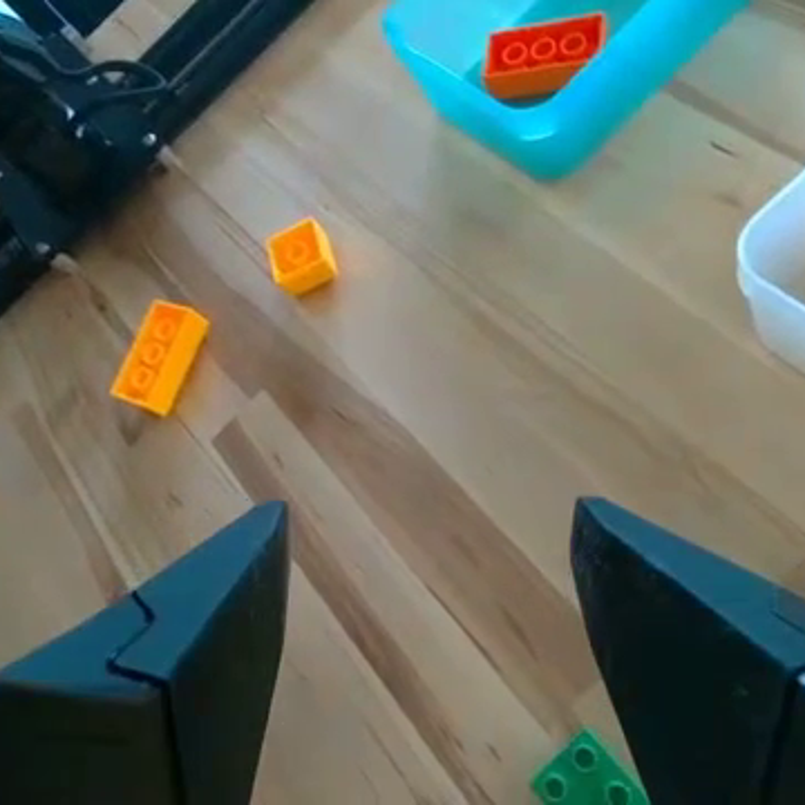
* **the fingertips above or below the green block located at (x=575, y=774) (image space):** Above
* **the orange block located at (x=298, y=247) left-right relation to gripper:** Left
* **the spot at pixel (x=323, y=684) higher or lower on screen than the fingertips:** Lower
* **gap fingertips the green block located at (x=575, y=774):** 214 mm
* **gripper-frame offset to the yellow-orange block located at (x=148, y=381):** Left 141 mm, down 82 mm, forward 309 mm
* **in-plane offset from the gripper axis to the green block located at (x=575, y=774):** Right 67 mm, down 171 mm
